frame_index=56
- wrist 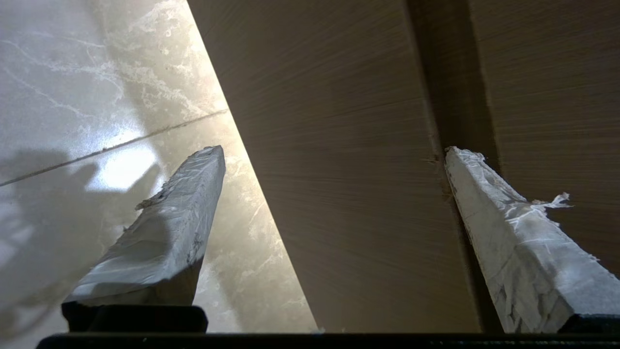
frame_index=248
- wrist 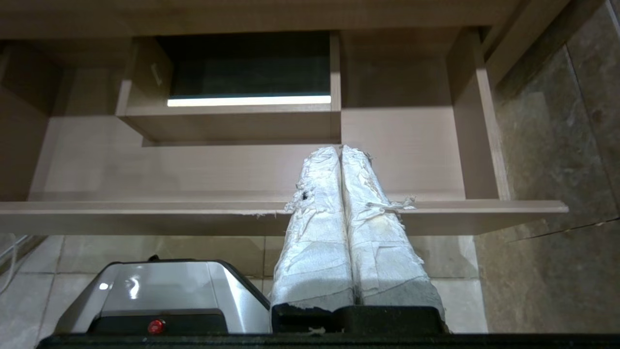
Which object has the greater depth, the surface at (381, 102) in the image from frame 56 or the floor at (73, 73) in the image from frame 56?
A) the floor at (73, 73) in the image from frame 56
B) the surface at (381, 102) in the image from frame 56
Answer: A)
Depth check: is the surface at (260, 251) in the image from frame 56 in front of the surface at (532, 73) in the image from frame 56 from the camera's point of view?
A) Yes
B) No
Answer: B)
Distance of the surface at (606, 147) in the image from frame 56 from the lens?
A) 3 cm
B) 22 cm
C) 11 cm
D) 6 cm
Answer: C)
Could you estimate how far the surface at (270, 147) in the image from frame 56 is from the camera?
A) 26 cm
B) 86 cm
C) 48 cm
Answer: A)
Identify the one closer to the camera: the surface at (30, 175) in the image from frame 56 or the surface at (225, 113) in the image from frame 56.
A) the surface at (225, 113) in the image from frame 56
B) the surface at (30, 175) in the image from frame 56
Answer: B)
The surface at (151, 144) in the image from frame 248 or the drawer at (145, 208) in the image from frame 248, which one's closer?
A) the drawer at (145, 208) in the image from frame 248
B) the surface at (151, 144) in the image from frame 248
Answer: A)
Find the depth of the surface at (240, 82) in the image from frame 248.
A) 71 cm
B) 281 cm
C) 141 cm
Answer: A)
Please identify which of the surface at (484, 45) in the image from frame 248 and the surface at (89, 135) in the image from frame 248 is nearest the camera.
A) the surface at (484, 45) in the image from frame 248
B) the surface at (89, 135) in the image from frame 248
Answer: A)
